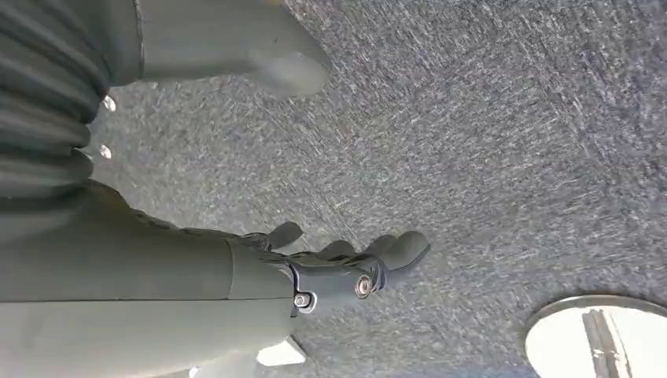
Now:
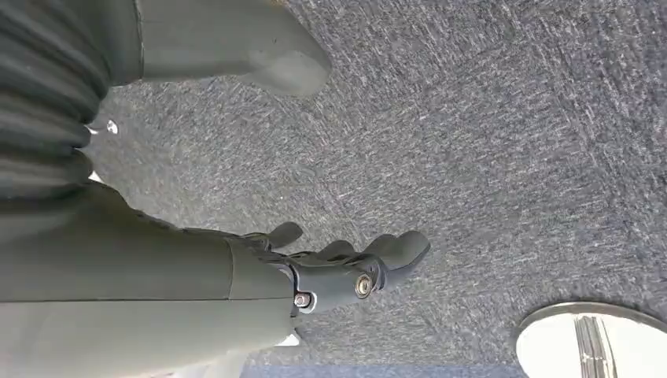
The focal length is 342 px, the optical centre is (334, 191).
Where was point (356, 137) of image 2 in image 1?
[350, 144]
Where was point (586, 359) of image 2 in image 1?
[597, 354]
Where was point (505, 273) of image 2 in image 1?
[508, 272]
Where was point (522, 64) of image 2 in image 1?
[507, 61]
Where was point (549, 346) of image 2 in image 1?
[559, 343]
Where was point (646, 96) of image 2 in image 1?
[631, 84]
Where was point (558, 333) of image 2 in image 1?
[566, 329]
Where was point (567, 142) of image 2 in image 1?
[558, 134]
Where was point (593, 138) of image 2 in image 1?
[583, 129]
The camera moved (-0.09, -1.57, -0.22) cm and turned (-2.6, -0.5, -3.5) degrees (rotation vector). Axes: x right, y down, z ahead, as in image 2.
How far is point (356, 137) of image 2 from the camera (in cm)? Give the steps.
Match in image 1: (350, 144)
Lens distortion: small
Without the rotation = (350, 144) rotated by (2.6, 0.5, 3.5) degrees = (356, 129)
Disparity in y = 129 - 137 = -8 px, too small to triangulate
Depth by eye ≈ 74.9 cm
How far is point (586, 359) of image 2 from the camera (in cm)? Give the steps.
Match in image 1: (597, 354)
Lens distortion: small
Without the rotation = (597, 354) rotated by (2.6, 0.5, 3.5) degrees = (586, 352)
Disparity in y = 352 - 359 = -7 px, too small to triangulate
Depth by eye ≈ 73.5 cm
